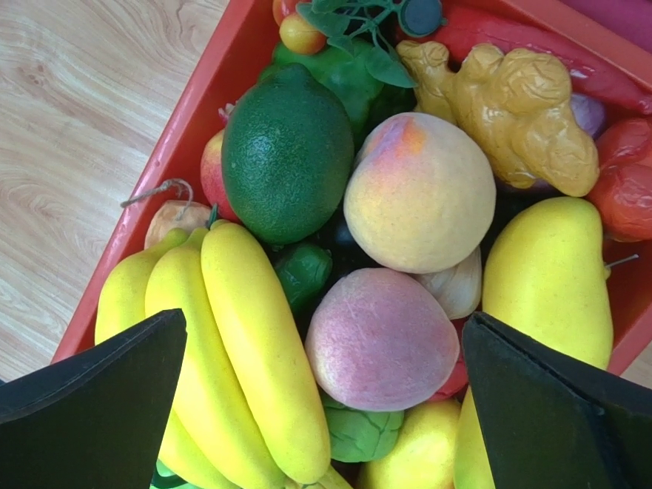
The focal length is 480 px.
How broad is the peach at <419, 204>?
approx. 7.0 centimeters
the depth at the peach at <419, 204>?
approx. 21.5 centimeters
